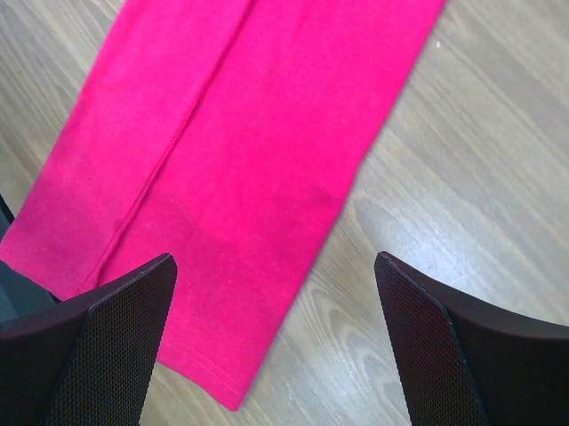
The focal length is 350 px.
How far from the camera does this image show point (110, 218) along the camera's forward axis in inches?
11.79

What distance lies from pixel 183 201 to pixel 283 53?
0.471 ft

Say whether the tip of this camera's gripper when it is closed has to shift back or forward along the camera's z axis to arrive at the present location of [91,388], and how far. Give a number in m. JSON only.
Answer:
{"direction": "back", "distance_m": 0.063}

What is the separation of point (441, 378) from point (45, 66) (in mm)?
403

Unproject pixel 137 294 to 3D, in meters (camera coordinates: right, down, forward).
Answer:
(-0.048, 0.026, 0.112)

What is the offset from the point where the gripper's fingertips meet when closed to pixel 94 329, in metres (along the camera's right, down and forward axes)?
(-0.043, 0.010, -0.061)

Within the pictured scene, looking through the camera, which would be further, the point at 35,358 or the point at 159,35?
the point at 159,35

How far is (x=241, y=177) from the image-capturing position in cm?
27.8

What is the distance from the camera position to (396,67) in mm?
257

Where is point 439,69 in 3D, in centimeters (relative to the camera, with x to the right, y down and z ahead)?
(11.3, -10.8, 25.6)

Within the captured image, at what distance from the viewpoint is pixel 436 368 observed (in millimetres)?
89

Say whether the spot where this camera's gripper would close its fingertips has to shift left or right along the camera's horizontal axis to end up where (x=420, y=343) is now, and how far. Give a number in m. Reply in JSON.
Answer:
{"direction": "right", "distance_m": 0.044}

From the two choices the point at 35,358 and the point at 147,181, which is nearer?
the point at 35,358

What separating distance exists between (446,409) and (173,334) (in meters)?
0.245

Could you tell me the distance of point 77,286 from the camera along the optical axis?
0.302 m

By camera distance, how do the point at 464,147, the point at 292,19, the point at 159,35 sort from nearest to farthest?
1. the point at 464,147
2. the point at 292,19
3. the point at 159,35

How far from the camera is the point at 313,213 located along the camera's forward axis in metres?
0.266

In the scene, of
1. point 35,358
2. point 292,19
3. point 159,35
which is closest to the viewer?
point 35,358

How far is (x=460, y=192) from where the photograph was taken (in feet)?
0.818

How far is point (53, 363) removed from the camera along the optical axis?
0.073 meters

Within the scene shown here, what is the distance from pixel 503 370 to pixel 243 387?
0.245 metres

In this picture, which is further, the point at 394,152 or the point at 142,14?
the point at 142,14

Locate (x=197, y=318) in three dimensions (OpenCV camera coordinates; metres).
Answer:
(-0.072, 0.083, 0.280)

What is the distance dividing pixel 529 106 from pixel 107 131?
1.098 feet

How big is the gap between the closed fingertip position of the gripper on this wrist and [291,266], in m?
0.121

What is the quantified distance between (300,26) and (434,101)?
0.119m

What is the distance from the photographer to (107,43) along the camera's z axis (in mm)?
306
